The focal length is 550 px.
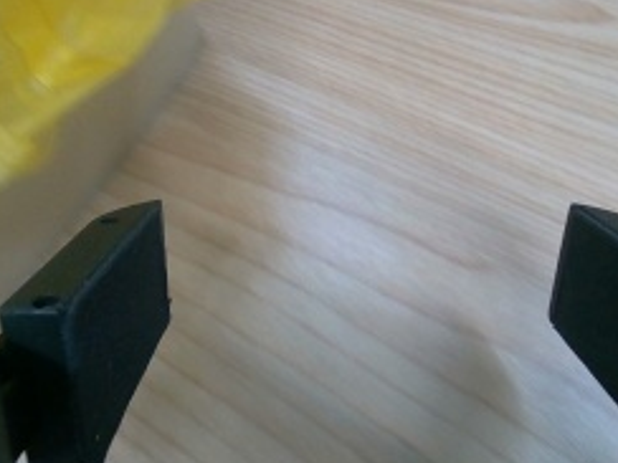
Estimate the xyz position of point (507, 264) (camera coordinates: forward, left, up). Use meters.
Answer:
(0.128, -0.046, -0.008)

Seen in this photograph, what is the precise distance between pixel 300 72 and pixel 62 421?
11.6 centimetres

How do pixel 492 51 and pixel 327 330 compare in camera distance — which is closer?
pixel 327 330

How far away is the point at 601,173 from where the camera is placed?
13.8 cm

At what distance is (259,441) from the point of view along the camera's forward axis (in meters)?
0.113

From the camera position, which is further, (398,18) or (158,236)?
(398,18)

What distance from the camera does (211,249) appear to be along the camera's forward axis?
132 mm

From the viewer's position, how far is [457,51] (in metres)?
0.158

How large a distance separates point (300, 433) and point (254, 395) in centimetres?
1.2

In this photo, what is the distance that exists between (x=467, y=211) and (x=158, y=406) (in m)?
0.084

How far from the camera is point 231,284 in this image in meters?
0.128

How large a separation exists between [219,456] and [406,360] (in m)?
0.043

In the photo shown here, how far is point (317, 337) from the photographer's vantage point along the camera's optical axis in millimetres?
122

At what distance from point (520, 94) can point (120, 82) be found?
10.6 cm

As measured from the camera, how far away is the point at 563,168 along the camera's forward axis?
139 millimetres

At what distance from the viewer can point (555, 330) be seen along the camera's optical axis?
11.6 cm

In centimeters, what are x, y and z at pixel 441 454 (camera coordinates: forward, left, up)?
(11.0, -2.6, -4.4)

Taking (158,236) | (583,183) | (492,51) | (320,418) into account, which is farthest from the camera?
(492,51)

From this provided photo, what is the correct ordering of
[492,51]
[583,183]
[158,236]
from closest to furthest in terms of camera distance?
1. [158,236]
2. [583,183]
3. [492,51]

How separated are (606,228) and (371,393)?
0.057 metres

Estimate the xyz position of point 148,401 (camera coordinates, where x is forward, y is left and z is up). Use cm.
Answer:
(11.7, 3.4, -3.6)

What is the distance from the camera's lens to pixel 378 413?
0.114 meters
